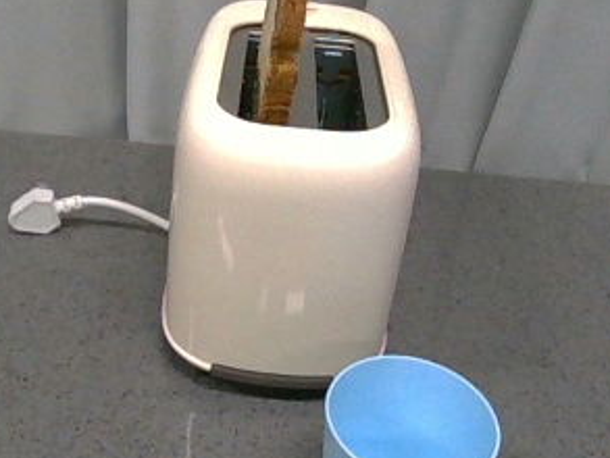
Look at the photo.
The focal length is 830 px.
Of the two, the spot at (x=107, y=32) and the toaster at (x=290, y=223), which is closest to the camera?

the toaster at (x=290, y=223)

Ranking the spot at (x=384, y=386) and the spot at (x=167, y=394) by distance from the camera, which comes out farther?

the spot at (x=167, y=394)

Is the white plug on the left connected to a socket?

No, the plug is lying loose on the grey surface.

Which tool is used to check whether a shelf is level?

A spirit level

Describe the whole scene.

A cream toaster stands on a speckled grey surface with a slice of bread sticking out of one slot. A blue round container sits in front of it, and a white cord with a plug lies to the left. Pale grey curtains hang in the background.

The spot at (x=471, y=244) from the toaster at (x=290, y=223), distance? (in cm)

26.9 centimetres

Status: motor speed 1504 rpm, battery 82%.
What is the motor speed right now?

1504 rpm

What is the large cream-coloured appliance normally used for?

It is used for browning slices of bread with heat.

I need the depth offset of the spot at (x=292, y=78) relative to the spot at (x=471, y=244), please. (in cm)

-24.0 centimetres

